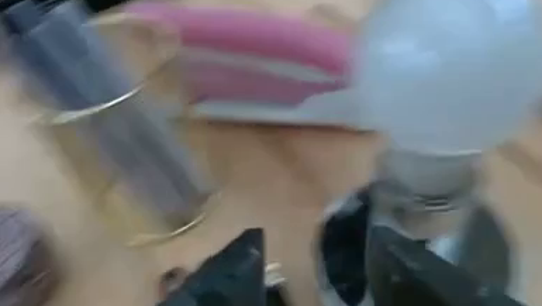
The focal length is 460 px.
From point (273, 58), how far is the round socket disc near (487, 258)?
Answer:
16.0 centimetres
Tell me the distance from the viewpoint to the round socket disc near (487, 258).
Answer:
21.9 centimetres
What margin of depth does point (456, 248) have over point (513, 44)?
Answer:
8.4 centimetres
